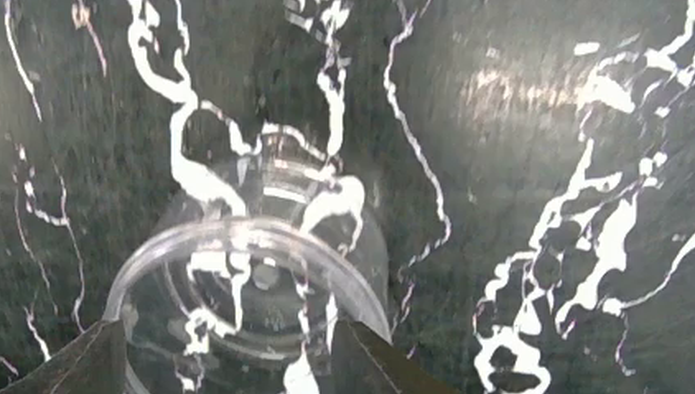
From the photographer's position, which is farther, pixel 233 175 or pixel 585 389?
pixel 585 389

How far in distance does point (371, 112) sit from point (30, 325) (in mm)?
158

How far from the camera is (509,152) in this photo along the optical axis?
0.231 m

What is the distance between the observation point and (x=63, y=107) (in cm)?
23.1

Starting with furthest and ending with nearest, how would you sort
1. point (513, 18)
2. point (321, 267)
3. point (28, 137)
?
1. point (28, 137)
2. point (513, 18)
3. point (321, 267)

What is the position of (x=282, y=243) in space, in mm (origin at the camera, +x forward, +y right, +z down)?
(191, -18, 12)

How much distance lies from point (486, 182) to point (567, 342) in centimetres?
6.6

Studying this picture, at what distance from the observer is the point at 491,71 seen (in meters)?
0.222

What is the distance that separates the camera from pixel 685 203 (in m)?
0.235

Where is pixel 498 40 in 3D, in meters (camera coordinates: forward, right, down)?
(0.218, 0.042, -0.045)

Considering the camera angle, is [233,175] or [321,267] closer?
[321,267]

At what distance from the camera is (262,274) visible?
252 mm

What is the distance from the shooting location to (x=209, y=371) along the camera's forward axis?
0.886ft

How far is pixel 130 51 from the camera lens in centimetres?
22.3

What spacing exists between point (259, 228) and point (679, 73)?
0.127 metres

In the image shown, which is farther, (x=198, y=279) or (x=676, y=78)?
(x=198, y=279)

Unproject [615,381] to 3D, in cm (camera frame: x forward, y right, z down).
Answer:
(26.1, 9.2, 6.5)

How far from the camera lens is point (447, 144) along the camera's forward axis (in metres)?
0.231

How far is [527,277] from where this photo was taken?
9.74 inches

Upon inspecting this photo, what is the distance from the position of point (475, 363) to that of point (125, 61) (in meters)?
0.160

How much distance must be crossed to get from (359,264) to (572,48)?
88mm

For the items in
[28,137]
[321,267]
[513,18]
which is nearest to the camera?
[321,267]

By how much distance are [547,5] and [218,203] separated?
0.114 metres
